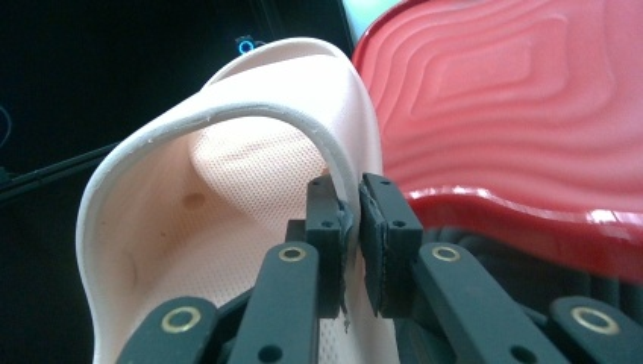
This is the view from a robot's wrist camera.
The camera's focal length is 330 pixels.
Which is at a greater distance from the camera, the surface at <523, 28> or the surface at <537, 125>?
1) the surface at <523, 28> 2) the surface at <537, 125>
Answer: 1
Depth reading at the red tray near <514, 106>?
1) 22 cm 2) 52 cm 3) 34 cm 4) 15 cm
Answer: 1
Straight-line distance, the surface at <537, 125> to the red tray near <514, 106>? No need to be exact.
Answer: 2 cm
Work out how far the surface at <395, 234> is from the camera's viewpoint.
1) 7 cm 2) 11 cm
Answer: 1
